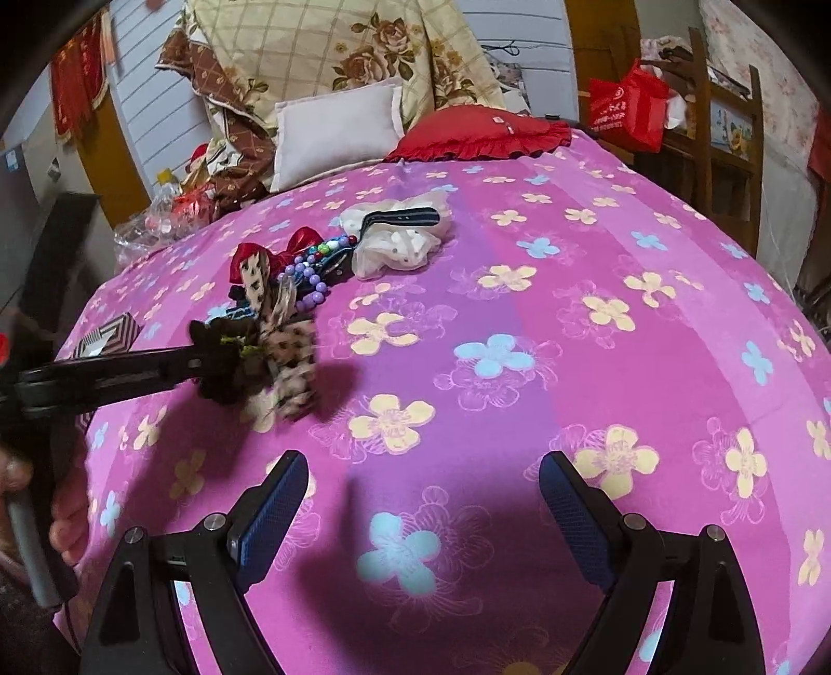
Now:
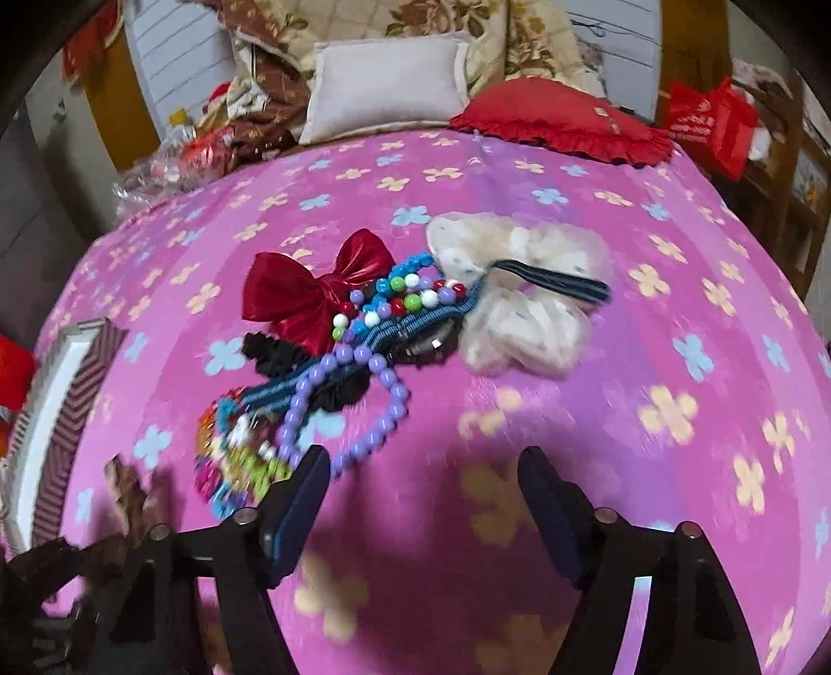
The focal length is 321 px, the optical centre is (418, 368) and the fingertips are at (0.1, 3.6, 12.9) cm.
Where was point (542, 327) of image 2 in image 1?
[395, 242]
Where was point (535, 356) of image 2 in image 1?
[393, 258]
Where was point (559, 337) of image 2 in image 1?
[408, 245]
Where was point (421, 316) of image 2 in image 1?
[329, 256]
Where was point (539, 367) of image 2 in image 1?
[399, 266]
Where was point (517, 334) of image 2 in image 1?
[379, 247]
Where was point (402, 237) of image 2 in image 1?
[333, 231]
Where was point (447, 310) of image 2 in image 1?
[344, 249]
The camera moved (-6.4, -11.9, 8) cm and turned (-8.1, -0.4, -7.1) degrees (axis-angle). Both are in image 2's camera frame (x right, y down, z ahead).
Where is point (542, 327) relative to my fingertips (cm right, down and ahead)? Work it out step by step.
Match in image 1: (395, 242)
Lens distortion: too large to triangulate
Depth ≈ 15.3 cm
Right of the camera ≈ 6.3 cm
Down from the camera ≈ -2.1 cm
From the fingertips = (right, down, depth) - fingertips = (6.3, -2.1, 15.3) - (0.1, 3.6, 12.9) = (6.2, -5.7, 2.4) cm
Between the fingers? no
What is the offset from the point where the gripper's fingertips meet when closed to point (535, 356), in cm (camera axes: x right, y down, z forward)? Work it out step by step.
Match in image 1: (393, 258)
Lens distortion: small
With the camera's turn undone = (393, 258) rotated by (8.1, 0.4, 7.1) degrees = (411, 202)
Shift in y = 202 - 356 = -154 px
Pixels from centre = 202 - 368 = -166 px
Depth = (focal length * move down - pixels from centre * move ahead) / shift = (321 * (-11.9) - (-166) * 8) / (-154) = (-3819.9 - (-1328)) / (-154) = -2491.9 / (-154) = 16.2 cm
Right of the camera ≈ 6.2 cm
Down from the camera ≈ -0.6 cm
From the fingertips = (right, down, depth) - fingertips = (6.2, -0.6, 16.2) - (0.1, 3.6, 12.9) = (6.1, -4.2, 3.3) cm
Between the fingers? no
